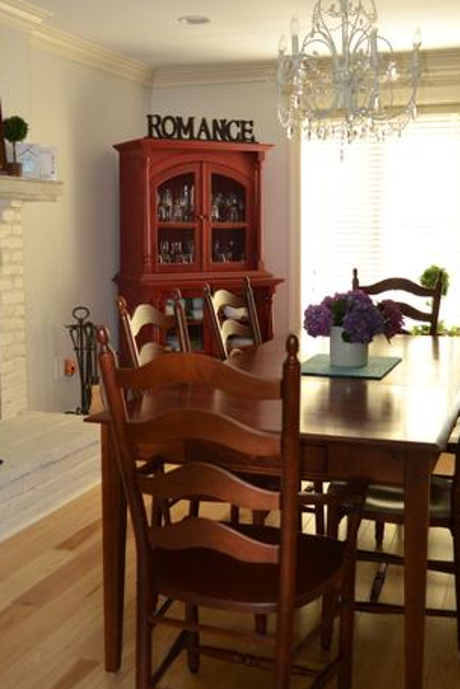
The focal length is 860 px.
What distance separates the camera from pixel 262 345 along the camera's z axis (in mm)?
3820

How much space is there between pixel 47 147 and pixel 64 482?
1776mm

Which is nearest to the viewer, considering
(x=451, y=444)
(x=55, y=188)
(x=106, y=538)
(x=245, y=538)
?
(x=245, y=538)

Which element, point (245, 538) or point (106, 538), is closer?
point (245, 538)

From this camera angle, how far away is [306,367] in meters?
3.20

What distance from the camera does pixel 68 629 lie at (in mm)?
2805

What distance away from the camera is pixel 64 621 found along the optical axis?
2.85 metres

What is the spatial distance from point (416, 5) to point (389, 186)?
1.66 m

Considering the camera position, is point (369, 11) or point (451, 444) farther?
point (369, 11)

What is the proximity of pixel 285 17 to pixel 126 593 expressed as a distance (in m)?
3.19

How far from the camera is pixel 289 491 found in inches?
76.0

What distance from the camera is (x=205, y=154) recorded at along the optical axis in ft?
18.6

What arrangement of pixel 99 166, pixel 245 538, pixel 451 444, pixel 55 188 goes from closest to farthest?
pixel 245 538 < pixel 451 444 < pixel 55 188 < pixel 99 166

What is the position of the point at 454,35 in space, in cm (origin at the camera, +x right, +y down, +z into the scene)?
(136, -188, 519)

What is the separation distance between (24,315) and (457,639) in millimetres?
2903

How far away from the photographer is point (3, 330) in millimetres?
4402

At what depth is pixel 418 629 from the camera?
2280 mm

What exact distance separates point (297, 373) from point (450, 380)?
1.40 m

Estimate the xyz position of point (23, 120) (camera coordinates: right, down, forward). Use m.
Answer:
(-1.08, -1.18, 4.41)

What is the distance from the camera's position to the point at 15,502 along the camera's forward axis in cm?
369

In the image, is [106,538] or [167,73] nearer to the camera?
[106,538]

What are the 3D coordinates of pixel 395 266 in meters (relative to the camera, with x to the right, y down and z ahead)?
(1.15, -0.54, 6.03)

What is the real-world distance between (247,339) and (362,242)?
1.06 metres
